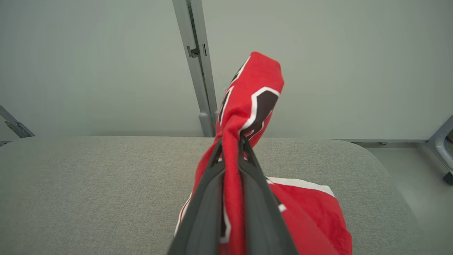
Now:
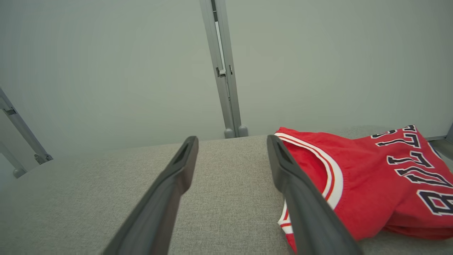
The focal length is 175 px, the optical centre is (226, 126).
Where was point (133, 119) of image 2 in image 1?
[99, 95]
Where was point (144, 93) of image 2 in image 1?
[106, 68]
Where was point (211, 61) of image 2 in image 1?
[181, 38]
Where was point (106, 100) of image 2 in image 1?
[65, 72]
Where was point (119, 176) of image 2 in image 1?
[66, 182]
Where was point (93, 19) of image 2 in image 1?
out of view
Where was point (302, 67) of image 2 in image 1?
[288, 55]
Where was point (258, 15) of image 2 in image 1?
out of view
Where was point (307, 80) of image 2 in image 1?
[293, 70]
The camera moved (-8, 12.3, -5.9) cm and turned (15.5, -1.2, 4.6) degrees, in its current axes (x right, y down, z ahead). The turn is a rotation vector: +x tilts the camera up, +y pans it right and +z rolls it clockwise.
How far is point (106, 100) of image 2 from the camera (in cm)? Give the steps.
In image 1: (65, 72)
Lens distortion: too large to triangulate
Estimated depth ≈ 66.4 cm
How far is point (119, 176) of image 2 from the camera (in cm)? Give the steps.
In image 1: (66, 182)
Lens distortion: too large to triangulate
Estimated depth ≈ 35.9 cm
